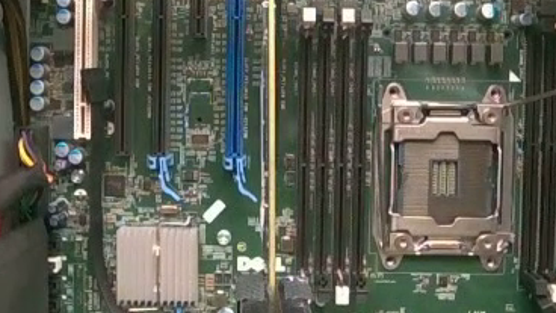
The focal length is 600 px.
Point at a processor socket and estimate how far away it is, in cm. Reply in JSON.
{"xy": [443, 156], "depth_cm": 32.6}
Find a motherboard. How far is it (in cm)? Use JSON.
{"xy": [437, 198], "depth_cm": 32.6}
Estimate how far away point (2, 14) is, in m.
0.31
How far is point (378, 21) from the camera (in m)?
0.33
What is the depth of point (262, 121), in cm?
32.8
